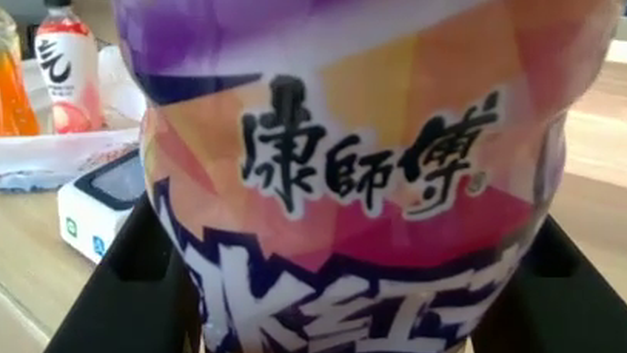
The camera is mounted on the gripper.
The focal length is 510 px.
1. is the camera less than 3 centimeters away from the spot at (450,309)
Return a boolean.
false
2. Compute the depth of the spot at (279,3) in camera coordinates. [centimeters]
4.8 centimeters
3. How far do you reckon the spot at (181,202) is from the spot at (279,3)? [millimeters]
32 millimeters
